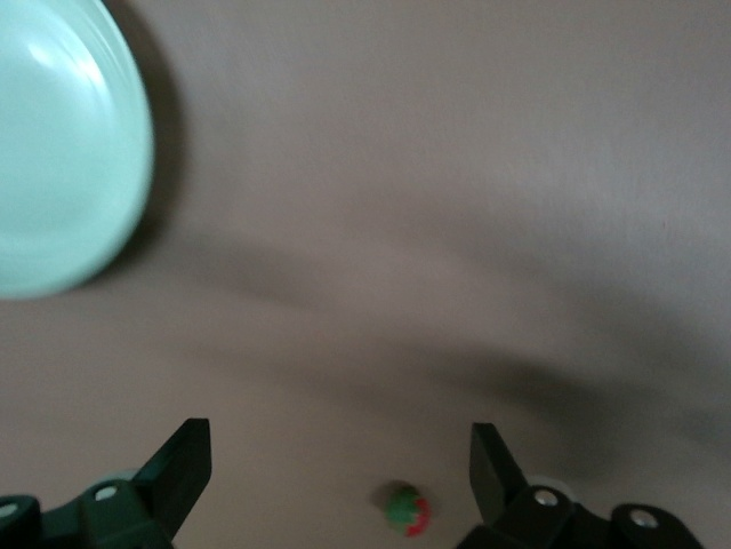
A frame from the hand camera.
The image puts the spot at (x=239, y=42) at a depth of 24.3 centimeters.
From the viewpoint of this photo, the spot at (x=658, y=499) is 32.8 centimeters away.
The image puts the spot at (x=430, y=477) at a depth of 32.5 centimeters.
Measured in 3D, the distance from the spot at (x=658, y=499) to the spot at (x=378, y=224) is 29.4 centimeters.
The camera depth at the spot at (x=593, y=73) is 24.5 centimeters.
